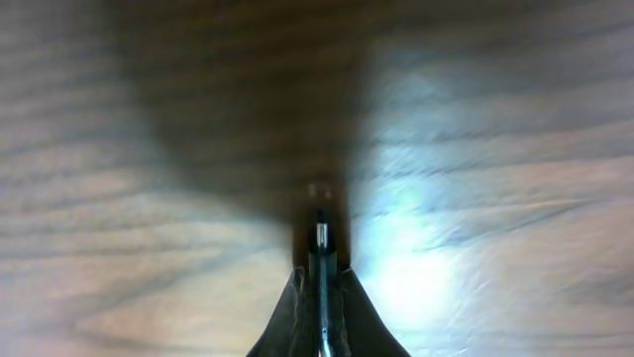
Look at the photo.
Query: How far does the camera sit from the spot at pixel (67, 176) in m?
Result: 0.072
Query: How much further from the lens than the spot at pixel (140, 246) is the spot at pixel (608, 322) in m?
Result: 0.022
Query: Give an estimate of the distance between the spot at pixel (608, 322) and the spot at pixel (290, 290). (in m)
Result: 0.113
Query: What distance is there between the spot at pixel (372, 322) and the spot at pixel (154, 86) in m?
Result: 0.061
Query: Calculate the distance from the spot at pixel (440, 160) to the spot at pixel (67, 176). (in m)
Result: 0.082
